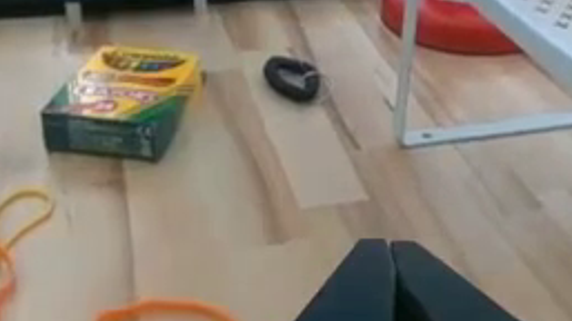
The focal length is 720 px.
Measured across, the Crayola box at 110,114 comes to 79 mm.
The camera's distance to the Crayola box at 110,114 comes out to 435 mm.
